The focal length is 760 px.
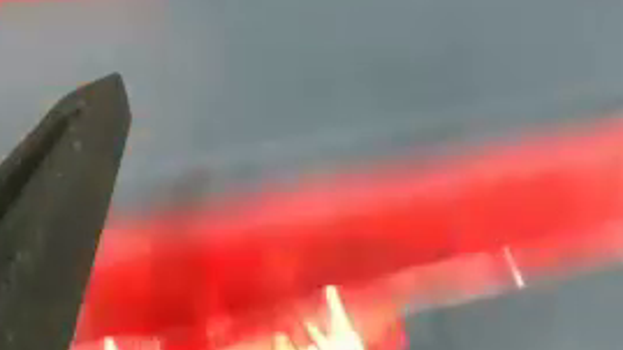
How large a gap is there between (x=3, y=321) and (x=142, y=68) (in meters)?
0.146

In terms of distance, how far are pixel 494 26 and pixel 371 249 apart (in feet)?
0.263

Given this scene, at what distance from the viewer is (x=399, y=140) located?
20.9 centimetres

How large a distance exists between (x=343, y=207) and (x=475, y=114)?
47 mm

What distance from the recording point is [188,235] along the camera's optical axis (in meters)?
0.197

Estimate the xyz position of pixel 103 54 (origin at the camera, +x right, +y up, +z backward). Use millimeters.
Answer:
(-59, 35, -223)

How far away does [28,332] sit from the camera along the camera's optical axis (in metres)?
0.089

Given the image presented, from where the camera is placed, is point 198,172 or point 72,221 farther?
point 198,172

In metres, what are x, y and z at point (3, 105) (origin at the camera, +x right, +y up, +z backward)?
(-0.083, 0.019, -0.213)

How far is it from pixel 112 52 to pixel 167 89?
0.022m

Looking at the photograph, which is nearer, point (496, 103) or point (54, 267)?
point (54, 267)

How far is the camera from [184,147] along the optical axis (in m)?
0.206

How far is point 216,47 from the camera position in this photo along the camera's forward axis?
0.226 m

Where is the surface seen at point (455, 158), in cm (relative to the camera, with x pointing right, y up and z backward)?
(4.0, 0.5, -20.8)

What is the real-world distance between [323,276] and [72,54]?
96 millimetres

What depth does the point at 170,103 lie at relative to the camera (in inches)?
8.44

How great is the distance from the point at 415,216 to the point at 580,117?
0.056 metres

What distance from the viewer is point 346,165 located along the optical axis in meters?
0.205

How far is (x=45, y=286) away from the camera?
0.095m

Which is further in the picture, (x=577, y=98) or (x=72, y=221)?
(x=577, y=98)

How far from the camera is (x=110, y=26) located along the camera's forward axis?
9.04 inches
